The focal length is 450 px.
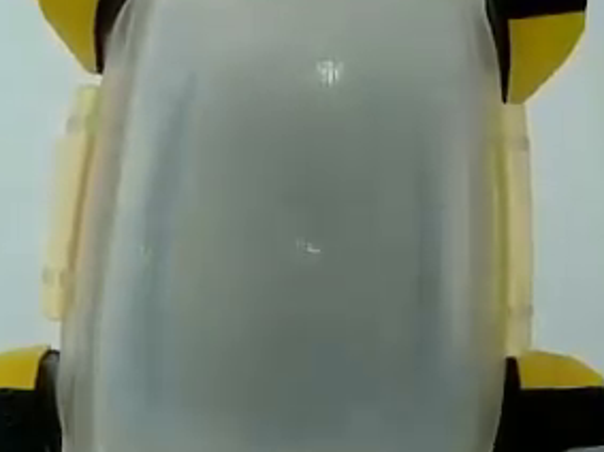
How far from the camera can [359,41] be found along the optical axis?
146mm

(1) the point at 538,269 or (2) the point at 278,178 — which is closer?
(2) the point at 278,178

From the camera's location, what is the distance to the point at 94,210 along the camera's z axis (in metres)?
0.139

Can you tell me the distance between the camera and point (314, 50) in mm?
145

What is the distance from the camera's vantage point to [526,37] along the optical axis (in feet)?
0.306

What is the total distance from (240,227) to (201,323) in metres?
0.033

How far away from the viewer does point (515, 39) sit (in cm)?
9.4

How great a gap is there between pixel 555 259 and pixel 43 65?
0.246 m

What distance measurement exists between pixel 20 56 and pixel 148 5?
3.76 inches

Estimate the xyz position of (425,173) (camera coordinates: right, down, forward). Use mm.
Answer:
(39, -16, 140)

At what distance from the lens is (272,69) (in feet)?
0.473

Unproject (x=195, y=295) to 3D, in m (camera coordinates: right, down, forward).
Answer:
(-0.033, 0.022, 0.138)

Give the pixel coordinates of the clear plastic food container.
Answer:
[287, 267]

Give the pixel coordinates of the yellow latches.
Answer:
(69, 203)

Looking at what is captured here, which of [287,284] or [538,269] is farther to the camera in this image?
[538,269]

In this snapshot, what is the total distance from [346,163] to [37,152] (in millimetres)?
139

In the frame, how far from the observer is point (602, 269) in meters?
0.161

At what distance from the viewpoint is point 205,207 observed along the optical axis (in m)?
0.140
